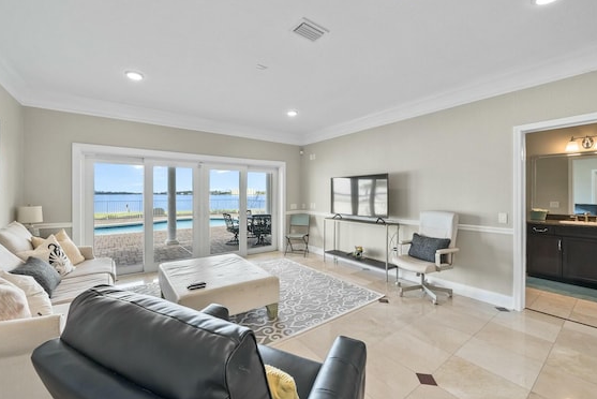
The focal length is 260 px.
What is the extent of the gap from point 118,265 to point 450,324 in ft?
15.6

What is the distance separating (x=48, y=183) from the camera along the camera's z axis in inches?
134

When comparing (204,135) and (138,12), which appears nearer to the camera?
(138,12)

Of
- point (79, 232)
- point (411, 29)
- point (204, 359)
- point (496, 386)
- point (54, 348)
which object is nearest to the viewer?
point (204, 359)

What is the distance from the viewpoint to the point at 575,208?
4.23m

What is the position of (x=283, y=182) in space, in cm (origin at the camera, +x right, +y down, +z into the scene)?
(-39, -39, 600)

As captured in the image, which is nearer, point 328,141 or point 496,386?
point 496,386

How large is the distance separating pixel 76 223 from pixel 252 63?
11.3ft

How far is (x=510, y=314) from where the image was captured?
121 inches

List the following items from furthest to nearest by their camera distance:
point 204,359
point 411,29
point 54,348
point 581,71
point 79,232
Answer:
point 79,232 → point 581,71 → point 411,29 → point 54,348 → point 204,359

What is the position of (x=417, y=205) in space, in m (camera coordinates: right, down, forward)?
(1.83, 0.09, 4.14)

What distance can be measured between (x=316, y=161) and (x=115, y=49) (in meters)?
4.21

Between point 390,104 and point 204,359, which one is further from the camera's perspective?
point 390,104

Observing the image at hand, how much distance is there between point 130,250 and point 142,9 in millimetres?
3751

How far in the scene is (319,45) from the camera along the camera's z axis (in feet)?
8.17

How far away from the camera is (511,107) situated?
325 centimetres

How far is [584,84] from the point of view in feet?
9.26

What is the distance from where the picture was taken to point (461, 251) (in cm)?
367

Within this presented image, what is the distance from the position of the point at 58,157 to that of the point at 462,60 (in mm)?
5290

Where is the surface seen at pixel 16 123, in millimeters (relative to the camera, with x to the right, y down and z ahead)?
(-3621, -968, 3034)

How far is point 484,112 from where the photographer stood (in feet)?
11.3

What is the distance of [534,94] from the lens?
3.10 m

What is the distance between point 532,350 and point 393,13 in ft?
10.1
